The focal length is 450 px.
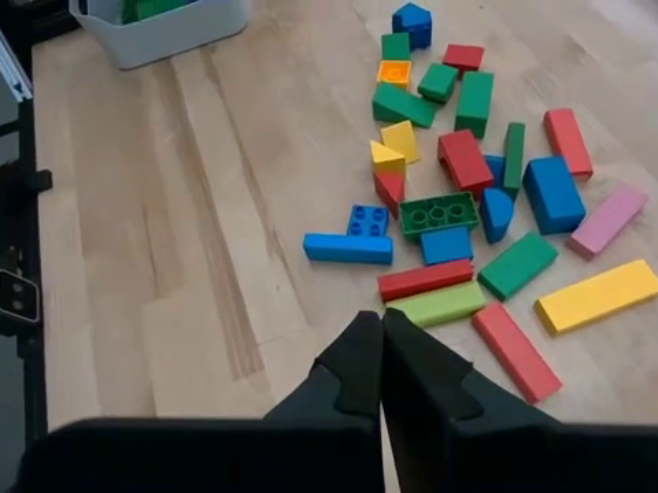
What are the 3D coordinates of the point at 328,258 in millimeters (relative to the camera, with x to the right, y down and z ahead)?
(0, 10, 387)

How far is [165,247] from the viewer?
43.3cm

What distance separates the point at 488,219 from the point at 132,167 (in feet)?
1.24

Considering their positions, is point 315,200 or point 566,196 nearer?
point 566,196

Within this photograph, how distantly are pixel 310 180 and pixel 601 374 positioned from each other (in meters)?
0.30

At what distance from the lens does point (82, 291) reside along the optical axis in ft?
1.40

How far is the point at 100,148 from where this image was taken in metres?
0.51

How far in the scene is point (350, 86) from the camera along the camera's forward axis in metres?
0.49

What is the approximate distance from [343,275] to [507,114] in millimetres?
238

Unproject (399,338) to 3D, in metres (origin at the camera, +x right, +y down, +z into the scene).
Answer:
(0.014, 0.018, 0.086)

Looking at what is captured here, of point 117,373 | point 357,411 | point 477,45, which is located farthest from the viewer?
point 477,45

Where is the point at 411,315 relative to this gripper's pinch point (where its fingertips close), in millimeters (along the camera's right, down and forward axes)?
(52, 35, 237)

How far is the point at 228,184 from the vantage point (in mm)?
457

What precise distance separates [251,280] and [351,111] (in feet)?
0.70

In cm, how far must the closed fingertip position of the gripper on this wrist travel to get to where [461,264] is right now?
25.8

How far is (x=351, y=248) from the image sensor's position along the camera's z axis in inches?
14.69

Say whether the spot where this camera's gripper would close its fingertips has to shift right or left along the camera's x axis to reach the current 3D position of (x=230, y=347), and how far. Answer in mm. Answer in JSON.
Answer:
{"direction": "left", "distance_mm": 96}

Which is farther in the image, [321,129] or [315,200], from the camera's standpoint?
[321,129]

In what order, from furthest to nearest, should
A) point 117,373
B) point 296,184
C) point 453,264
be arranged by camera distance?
point 296,184, point 117,373, point 453,264

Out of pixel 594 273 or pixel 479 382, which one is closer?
pixel 479 382

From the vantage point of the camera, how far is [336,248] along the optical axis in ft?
1.23

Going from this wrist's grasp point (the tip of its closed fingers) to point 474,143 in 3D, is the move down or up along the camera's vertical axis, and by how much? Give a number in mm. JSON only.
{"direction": "up", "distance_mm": 112}

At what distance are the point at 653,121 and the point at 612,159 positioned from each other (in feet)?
0.21

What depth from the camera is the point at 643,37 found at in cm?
45.9

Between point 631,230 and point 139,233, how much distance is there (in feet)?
1.49

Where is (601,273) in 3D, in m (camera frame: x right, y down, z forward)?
(0.221, 0.022, 0.351)

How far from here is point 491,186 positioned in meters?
0.38
